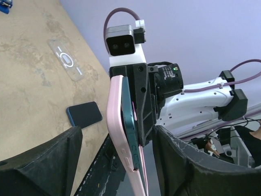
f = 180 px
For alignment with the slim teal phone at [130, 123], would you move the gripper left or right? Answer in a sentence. With the gripper as reference, the slim teal phone at [130, 123] sits to the right.
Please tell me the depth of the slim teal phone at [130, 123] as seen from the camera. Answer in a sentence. Measured from the camera, the slim teal phone at [130, 123] is 0.136 m away.
